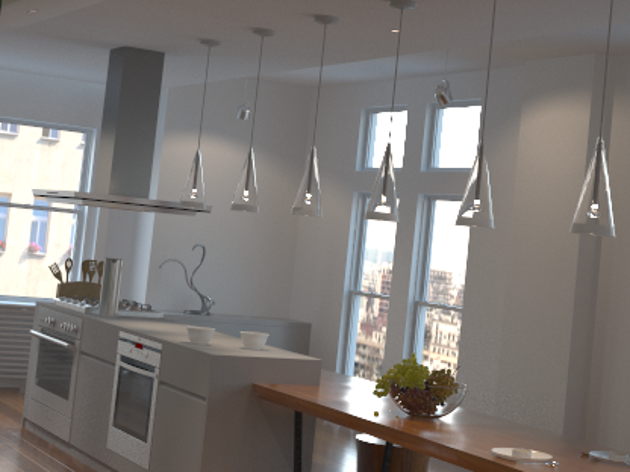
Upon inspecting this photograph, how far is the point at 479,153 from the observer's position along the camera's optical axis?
5.31 meters

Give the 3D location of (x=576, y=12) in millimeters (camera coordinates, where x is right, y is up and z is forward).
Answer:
(1146, 979, 5808)

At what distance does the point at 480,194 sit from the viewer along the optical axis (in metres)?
5.28

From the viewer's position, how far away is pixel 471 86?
9377mm

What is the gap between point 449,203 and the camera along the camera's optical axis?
971cm

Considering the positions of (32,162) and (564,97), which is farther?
(32,162)

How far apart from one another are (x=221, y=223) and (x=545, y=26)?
5.37 meters

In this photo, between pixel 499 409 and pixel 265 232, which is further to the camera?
pixel 265 232

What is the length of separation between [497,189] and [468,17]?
9.65ft

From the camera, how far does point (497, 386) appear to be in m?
8.61

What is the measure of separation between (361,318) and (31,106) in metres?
3.18

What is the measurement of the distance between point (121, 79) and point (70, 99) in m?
2.71

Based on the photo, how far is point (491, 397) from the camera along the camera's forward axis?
8871mm

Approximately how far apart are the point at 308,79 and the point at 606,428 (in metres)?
4.21

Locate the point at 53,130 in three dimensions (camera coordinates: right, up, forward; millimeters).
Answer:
(-2167, 878, 11188)

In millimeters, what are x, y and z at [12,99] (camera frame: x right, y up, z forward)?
(-2437, 1110, 10870)

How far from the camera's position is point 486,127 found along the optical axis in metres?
9.17

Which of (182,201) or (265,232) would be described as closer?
(182,201)

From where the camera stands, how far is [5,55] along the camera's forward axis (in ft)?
31.9

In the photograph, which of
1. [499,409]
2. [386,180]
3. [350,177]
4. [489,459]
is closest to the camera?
[489,459]

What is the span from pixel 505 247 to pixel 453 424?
3276mm

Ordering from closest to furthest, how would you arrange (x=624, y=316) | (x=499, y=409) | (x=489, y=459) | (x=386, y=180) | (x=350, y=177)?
(x=489, y=459), (x=386, y=180), (x=624, y=316), (x=499, y=409), (x=350, y=177)

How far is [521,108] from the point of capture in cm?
862
